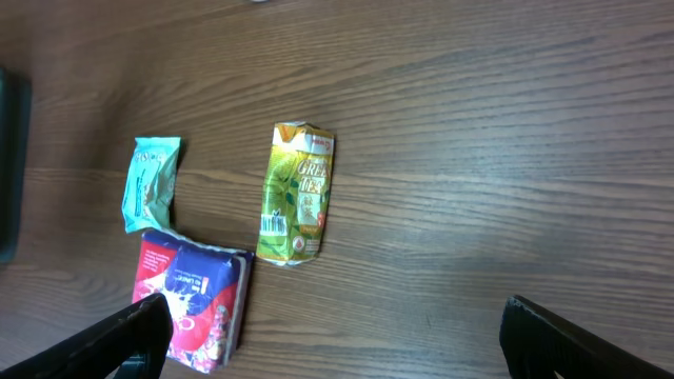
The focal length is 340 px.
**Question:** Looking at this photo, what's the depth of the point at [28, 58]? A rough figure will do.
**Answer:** 0.61m

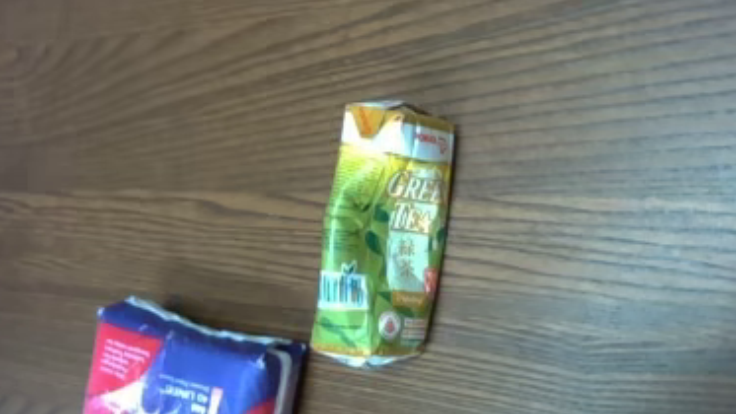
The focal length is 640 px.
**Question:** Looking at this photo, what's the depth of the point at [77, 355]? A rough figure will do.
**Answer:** 0.51m

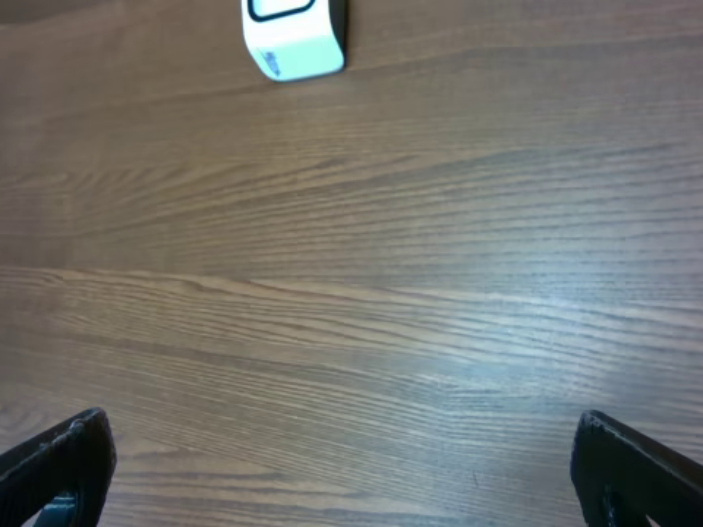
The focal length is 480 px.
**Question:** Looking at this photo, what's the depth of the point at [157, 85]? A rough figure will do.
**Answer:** 0.56m

